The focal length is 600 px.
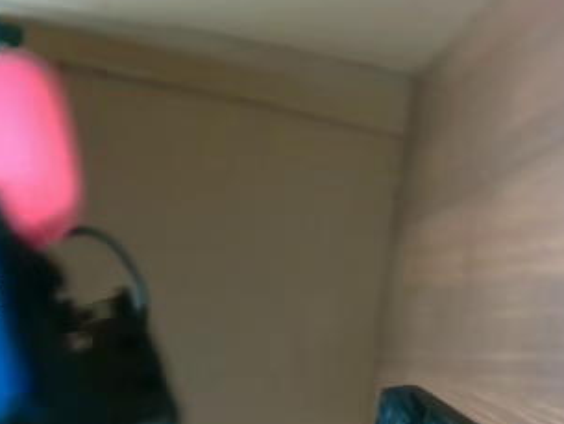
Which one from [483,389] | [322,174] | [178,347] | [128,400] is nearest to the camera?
[128,400]

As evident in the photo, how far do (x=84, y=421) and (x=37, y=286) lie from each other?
0.135ft

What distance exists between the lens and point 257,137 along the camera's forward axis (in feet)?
3.36

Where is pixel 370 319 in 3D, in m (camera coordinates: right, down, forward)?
(0.138, 0.175, 1.034)

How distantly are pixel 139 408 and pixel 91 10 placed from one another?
914 millimetres

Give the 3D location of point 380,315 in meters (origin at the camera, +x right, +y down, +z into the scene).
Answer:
(0.153, 0.169, 1.037)

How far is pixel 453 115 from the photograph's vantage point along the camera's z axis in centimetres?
92.0

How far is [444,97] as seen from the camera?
961mm

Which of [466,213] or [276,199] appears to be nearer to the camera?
[466,213]

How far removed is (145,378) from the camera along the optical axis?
19.5 centimetres

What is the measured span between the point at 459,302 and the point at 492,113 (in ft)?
0.78

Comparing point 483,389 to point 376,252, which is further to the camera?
point 376,252

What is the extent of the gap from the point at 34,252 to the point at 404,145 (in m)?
0.95

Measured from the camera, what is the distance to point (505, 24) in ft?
2.69

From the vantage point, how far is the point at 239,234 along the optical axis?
1005 millimetres

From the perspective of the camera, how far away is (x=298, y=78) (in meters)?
1.05

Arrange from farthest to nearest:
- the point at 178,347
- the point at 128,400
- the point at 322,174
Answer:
the point at 322,174 → the point at 178,347 → the point at 128,400

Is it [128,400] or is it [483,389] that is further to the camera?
[483,389]

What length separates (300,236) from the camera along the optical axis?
102.4 cm

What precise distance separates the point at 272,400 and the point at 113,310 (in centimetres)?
81.7

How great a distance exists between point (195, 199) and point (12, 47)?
0.42m

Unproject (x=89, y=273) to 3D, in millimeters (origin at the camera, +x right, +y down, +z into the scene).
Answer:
(-316, 102, 952)

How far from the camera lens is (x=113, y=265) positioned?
96.0 centimetres
